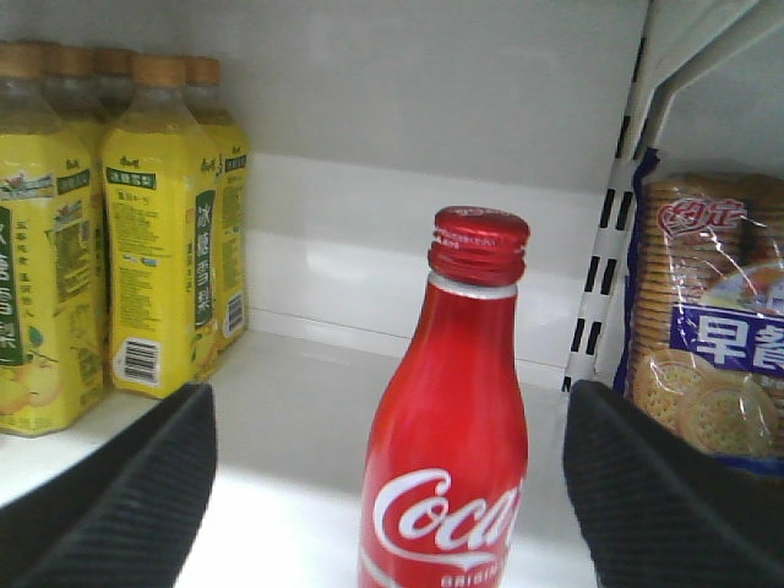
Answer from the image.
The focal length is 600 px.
Operator: To land on the coke, should the red cap at 478,248 move up or down on screen?
Robot: Down
Operator: Is the red cap at 478,248 less than 1 cm wide from edge to edge? Reply YES or NO.
Robot: NO
